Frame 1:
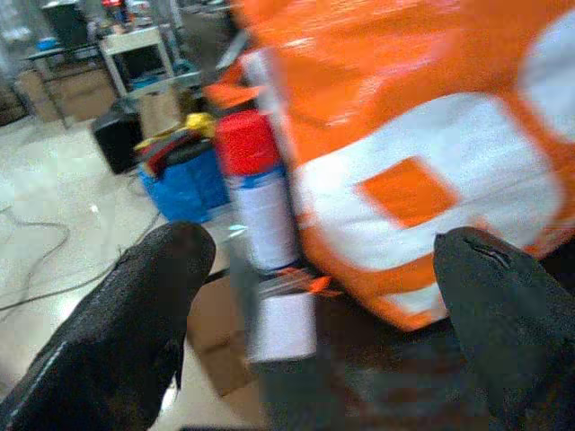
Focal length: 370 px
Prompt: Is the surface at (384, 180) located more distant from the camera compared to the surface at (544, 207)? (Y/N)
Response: N

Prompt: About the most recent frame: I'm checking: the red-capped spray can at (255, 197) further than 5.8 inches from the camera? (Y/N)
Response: Y

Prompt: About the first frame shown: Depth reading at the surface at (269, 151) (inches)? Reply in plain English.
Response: Somewhere near 13.3 inches.

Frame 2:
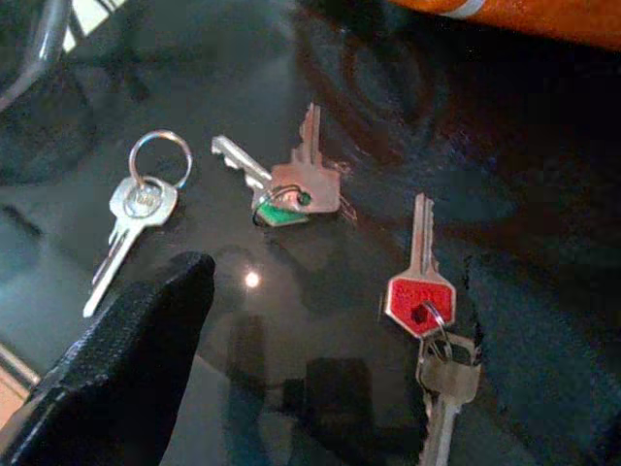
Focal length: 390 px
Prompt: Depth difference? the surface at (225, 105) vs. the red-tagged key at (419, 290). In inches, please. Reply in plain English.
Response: 1.7 inches farther.

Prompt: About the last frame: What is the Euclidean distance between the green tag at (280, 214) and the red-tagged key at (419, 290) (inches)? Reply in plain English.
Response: It's about 2.1 inches.

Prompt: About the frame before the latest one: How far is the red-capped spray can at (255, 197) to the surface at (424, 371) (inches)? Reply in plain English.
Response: Around 8.7 inches, point to point.

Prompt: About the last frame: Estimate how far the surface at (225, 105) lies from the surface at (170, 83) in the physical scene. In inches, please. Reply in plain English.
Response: I'd say 1.2 inches.

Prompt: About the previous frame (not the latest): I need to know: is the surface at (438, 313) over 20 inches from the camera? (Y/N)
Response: N

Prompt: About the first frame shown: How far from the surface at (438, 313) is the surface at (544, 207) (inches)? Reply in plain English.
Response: Approximately 5.0 inches.

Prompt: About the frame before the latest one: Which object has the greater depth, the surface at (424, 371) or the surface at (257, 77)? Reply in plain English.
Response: That would be the surface at (424, 371).

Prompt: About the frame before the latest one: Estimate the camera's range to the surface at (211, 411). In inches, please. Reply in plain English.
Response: It's roughly 32.9 inches from the lens.

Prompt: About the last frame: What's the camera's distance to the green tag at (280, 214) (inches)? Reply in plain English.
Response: Somewhere near 5.4 inches.

